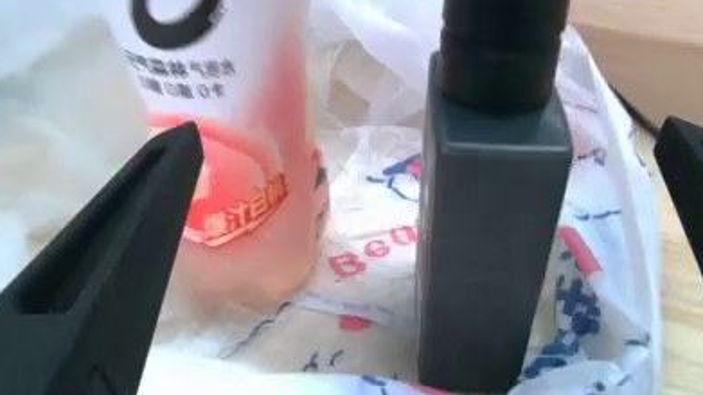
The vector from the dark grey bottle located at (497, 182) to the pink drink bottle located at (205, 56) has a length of 8.0 cm.
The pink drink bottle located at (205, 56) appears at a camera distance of 15.2 cm.
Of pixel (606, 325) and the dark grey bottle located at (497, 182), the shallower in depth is the dark grey bottle located at (497, 182).
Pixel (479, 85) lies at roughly 13.9 cm from the camera.
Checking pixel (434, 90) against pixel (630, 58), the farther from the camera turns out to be pixel (630, 58).
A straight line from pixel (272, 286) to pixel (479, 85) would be 10.4 cm long.
